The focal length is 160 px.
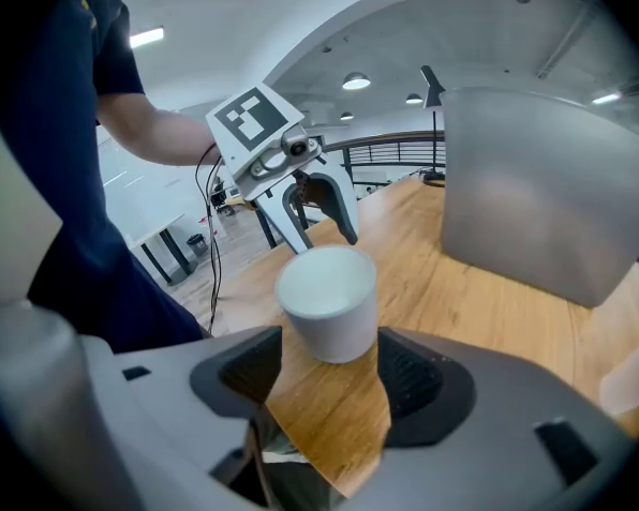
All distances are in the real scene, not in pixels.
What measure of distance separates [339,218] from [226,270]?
6.848 ft

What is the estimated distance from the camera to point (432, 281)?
0.206 meters

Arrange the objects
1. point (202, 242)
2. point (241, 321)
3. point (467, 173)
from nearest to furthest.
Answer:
point (467, 173)
point (241, 321)
point (202, 242)

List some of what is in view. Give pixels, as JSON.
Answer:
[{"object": "basket", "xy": [545, 212]}]

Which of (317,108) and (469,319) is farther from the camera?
(317,108)

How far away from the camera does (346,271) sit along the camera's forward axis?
133 mm

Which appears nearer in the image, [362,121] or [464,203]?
[464,203]

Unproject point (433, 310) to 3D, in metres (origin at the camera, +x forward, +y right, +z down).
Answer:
(0.173, 0.144, 0.071)

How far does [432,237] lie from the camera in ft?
0.930

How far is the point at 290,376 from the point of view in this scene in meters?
0.156

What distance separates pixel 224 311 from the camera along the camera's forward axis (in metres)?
0.253

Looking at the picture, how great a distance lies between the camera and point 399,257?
26.4 centimetres

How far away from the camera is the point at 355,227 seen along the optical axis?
0.591ft

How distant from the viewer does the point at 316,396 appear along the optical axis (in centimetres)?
13.4

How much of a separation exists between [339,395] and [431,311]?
5.77 inches

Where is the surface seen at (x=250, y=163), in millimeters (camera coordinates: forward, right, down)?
(151, -75, -98)

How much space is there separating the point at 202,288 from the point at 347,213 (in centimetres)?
203.6

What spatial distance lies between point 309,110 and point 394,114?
10.272 ft
